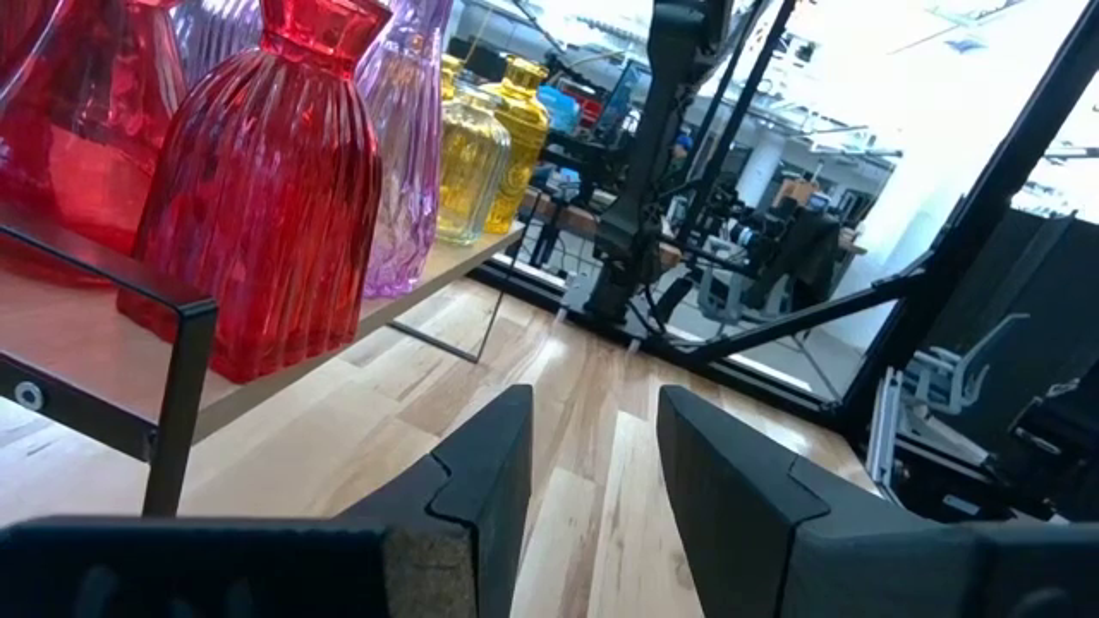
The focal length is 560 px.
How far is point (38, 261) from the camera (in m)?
0.17
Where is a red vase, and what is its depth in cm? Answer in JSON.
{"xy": [261, 206], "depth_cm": 15.2}
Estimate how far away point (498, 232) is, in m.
0.43
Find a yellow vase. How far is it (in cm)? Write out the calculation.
Position in the image: (521, 112)
Opposite edges: (515, 57), (517, 208)
Size in pixels = sqrt((517 - 515)^2 + (208 - 57)^2) = 151 px
Physical size ≈ 10.8 cm
Depth = focal length * physical size / size in pixels = 560 * 10.8 / 151 = 40.1 cm
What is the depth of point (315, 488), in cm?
32.6
